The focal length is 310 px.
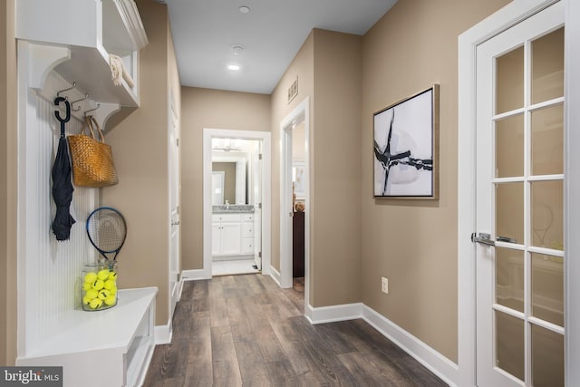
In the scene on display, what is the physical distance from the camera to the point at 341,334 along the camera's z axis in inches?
97.0

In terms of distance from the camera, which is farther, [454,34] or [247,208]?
[247,208]

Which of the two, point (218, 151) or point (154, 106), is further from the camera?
point (218, 151)

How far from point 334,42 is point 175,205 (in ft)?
7.07

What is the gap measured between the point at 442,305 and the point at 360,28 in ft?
7.59

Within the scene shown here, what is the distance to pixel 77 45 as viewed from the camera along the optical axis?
4.26 ft

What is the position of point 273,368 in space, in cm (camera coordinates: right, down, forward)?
(-11, 112, 198)

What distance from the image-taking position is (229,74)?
368cm

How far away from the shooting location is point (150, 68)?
7.60 feet

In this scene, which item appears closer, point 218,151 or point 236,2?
point 236,2

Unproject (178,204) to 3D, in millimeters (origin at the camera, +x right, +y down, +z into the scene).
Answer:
(-1305, 128, 3645)

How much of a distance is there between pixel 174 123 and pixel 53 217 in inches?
67.8

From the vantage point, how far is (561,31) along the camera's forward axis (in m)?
1.30

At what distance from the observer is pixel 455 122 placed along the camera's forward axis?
1.81 m

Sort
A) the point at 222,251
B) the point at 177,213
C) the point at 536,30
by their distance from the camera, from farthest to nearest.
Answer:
the point at 222,251, the point at 177,213, the point at 536,30

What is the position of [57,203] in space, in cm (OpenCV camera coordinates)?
(-115, 5, 153)

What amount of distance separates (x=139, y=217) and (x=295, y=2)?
1.99 meters

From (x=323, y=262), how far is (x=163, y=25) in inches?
90.0

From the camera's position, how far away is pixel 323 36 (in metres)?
2.73

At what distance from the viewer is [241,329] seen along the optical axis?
101 inches

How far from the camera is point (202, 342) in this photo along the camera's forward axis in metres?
2.34

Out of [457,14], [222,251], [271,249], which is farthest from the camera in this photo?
[222,251]

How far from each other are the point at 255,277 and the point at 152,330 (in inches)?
79.6
